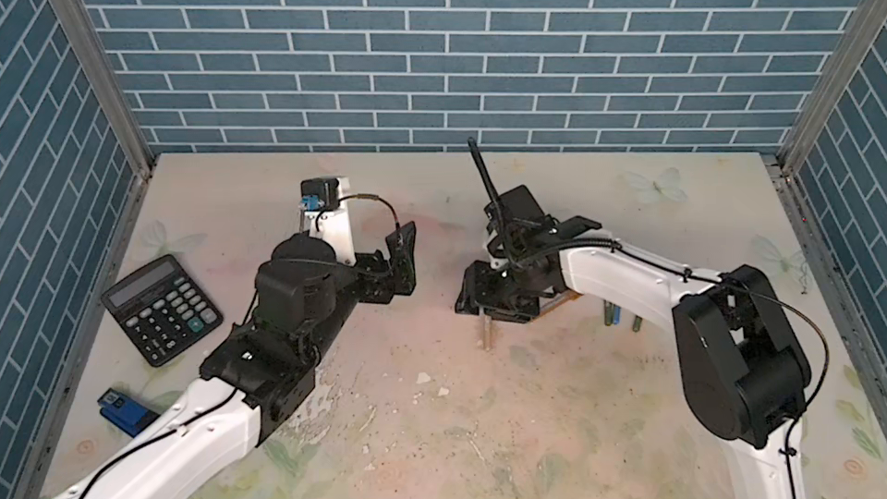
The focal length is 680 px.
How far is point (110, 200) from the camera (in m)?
1.173
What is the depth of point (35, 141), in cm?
95.1
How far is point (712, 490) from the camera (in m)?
0.870
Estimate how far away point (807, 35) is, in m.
1.076
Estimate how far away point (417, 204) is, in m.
1.176
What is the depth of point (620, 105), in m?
1.180
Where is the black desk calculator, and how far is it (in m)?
(166, 315), 1.004 m
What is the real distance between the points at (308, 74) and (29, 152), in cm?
42.3
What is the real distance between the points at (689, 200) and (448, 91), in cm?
46.3
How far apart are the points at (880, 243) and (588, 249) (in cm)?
60.0
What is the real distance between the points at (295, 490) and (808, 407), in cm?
60.2
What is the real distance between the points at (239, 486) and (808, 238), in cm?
99.0
